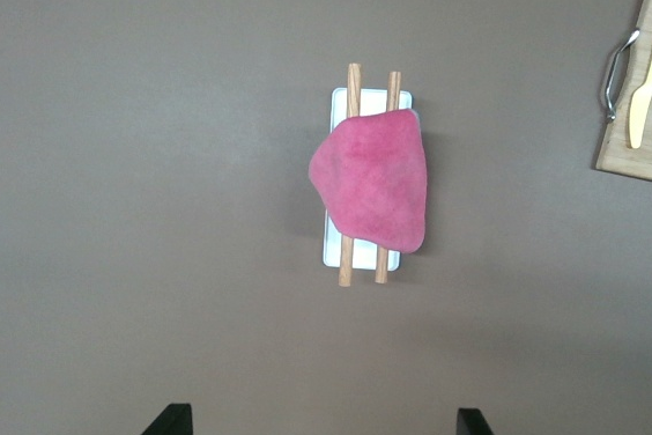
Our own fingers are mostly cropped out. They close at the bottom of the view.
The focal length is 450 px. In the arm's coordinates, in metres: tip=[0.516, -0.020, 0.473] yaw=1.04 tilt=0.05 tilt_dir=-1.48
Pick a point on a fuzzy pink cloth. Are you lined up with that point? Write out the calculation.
Fuzzy pink cloth: at (367, 170)
Going straight down, the gripper lands at: (360, 267)
Error right in the picture ≈ 0.012 m
Error up in the picture ≈ 0.121 m
Picture right, in the arm's axes = (cos(yaw), sin(yaw)) = (cos(1.04), sin(1.04)) = (0.506, 0.862)
Picture up, in the arm's axes = (-sin(yaw), cos(yaw)) = (-0.862, 0.506)
Move = error right · picture right + error up · picture up = 0.012 · (0.506, 0.862) + 0.121 · (-0.862, 0.506) = (-0.098, 0.072) m
Target = tip + move = (0.516, -0.020) + (-0.098, 0.072) = (0.418, 0.052) m
Length of the move = √((-0.098)² + 0.072²) = 0.122 m
Lined up (within 0.02 m)? 0.122 ≥ 0.02, so no
